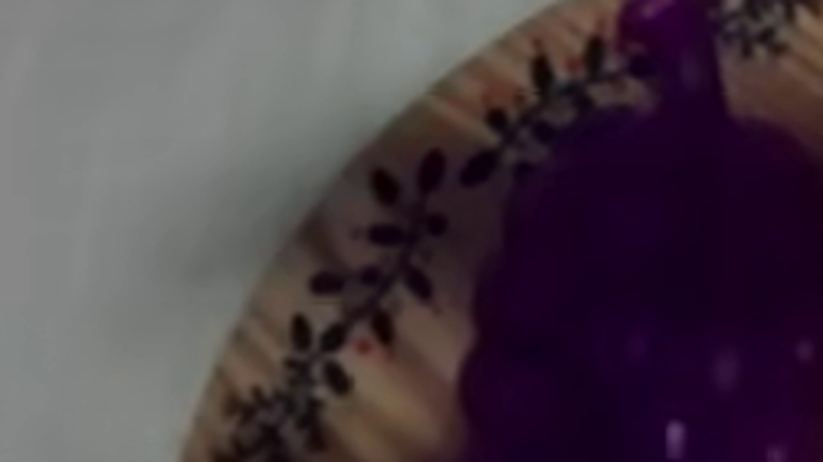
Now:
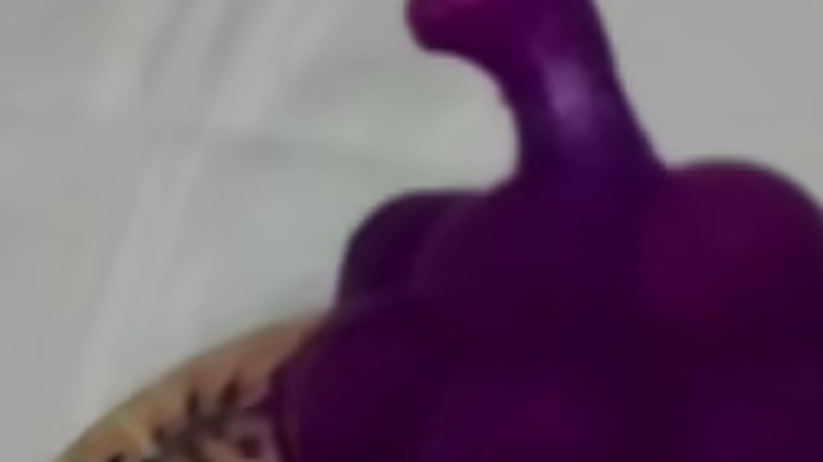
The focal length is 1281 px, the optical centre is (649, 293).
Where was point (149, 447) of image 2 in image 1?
[490, 134]
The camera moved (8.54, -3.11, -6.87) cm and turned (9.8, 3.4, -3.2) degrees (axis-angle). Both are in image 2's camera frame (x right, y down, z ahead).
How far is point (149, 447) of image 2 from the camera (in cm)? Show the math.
In image 1: (490, 134)
Lens distortion: too large to triangulate
Depth by eye ≈ 31.2 cm
